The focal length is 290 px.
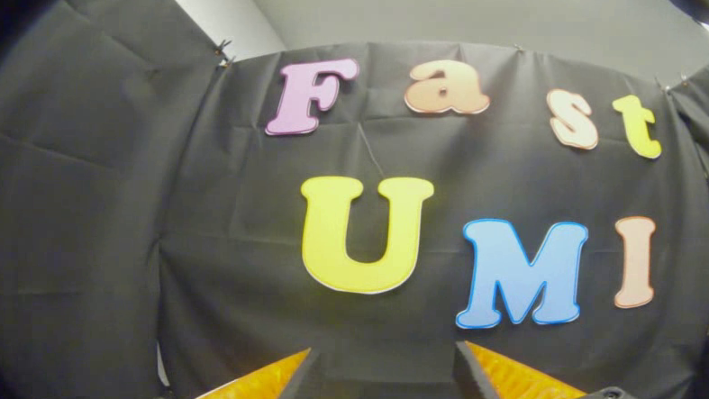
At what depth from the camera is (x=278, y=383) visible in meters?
0.099

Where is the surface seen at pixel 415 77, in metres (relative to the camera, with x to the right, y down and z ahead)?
(0.191, -0.462, 0.855)

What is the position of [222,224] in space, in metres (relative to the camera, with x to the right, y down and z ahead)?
(-0.411, 0.081, 0.823)

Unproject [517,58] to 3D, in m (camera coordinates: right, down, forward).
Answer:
(0.561, -0.591, 0.796)

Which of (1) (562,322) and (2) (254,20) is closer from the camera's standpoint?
(1) (562,322)

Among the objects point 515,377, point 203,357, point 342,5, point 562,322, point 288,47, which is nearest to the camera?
point 515,377

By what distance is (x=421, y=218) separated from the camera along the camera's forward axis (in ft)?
2.382

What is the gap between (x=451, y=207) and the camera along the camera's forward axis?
719 millimetres

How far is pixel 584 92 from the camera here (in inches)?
27.52

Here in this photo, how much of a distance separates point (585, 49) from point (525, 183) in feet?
6.566

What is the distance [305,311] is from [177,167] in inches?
28.09

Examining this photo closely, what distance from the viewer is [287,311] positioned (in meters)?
0.703

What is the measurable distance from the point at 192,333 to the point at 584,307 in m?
1.181

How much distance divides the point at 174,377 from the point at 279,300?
620mm

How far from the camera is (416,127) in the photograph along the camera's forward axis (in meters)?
0.801

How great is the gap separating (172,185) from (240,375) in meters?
0.744

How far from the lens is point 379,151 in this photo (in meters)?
0.808

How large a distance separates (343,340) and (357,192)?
449mm

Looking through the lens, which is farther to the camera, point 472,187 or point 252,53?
point 252,53

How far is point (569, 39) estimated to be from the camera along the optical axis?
1.407 metres

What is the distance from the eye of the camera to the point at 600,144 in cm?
64.5

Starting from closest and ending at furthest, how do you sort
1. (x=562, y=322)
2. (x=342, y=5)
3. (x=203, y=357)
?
(x=562, y=322) → (x=203, y=357) → (x=342, y=5)

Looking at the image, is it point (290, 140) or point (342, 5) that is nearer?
point (290, 140)
